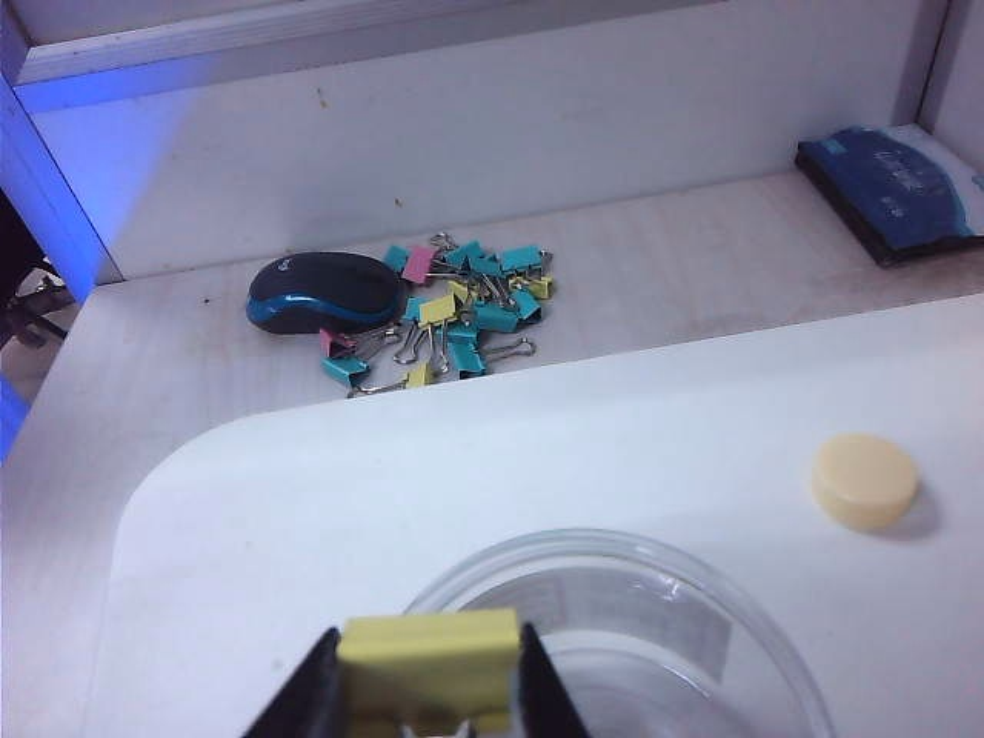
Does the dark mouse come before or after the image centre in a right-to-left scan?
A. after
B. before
A
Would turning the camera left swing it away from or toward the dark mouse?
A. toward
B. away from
A
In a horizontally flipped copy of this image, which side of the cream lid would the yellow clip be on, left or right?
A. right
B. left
A
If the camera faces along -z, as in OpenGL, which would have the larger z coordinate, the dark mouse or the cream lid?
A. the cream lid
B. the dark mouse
A
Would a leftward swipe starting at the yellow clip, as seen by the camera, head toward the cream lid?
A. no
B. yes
A
